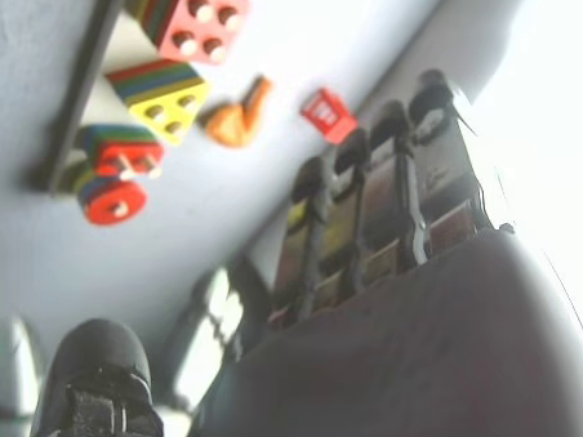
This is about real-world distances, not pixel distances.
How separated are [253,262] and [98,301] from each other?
0.804 feet

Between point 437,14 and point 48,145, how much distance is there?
41.2cm

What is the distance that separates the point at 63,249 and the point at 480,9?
19.60 inches

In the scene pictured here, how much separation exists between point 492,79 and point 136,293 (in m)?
0.522

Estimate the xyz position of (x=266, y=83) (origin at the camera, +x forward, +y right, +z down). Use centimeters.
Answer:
(36.6, -2.1, -11.7)

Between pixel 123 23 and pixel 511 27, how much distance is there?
0.405 meters

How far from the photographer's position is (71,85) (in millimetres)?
272

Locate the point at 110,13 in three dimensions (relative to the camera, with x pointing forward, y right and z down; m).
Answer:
(0.242, -0.101, -0.115)

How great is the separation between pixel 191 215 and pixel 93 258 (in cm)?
11.0

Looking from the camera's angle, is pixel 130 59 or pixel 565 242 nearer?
pixel 130 59

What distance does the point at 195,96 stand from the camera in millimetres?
278

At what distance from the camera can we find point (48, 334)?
1.754 feet

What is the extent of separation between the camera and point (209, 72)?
323mm

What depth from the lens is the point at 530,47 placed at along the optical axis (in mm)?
453

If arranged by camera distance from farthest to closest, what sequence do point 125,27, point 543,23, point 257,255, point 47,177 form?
point 257,255 > point 543,23 > point 47,177 > point 125,27

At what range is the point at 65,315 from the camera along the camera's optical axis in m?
0.513

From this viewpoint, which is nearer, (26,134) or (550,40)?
(26,134)

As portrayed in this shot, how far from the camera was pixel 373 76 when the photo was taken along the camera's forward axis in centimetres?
48.2

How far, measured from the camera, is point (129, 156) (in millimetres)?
296

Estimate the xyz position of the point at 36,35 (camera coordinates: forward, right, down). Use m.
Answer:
(0.235, -0.138, -0.100)

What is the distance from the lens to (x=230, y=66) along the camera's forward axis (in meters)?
0.331

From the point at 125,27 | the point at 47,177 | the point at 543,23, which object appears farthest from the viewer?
the point at 543,23
